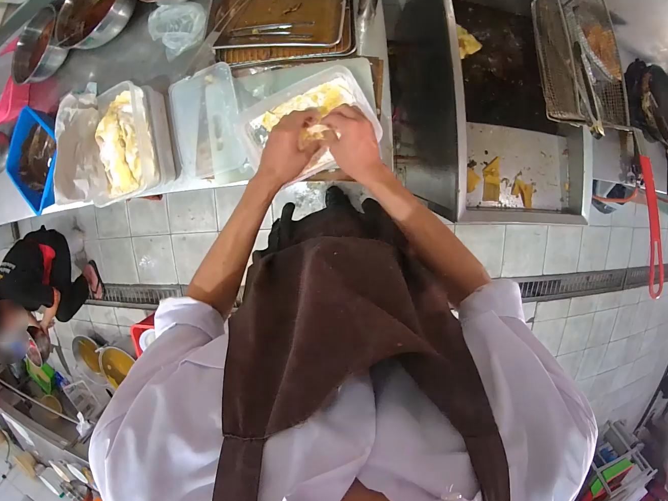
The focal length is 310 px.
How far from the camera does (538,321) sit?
1605 mm

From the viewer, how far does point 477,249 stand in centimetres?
154.0

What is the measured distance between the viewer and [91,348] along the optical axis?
5.481 ft

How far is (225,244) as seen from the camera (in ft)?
1.473

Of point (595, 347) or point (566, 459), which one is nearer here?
point (566, 459)

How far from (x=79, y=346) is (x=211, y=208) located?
1.671m

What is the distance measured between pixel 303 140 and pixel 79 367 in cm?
252.9

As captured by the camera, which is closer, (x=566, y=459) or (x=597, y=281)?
(x=566, y=459)

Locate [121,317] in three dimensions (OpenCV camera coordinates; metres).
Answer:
(-1.530, 0.483, 1.826)

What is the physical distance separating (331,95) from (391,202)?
0.875 ft

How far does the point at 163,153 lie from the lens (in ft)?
1.907

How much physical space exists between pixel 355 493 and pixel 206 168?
2.127ft

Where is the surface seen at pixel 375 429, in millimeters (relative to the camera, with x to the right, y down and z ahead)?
(27, 115, 176)

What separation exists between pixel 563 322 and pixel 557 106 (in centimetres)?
168.7

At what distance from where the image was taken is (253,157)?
0.597m

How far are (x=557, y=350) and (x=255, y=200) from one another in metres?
2.090

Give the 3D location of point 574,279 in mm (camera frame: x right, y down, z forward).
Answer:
(1548, 181, 1547)

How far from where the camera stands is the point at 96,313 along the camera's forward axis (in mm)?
1822

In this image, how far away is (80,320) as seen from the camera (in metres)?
1.845

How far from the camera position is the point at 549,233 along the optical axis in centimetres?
148.9
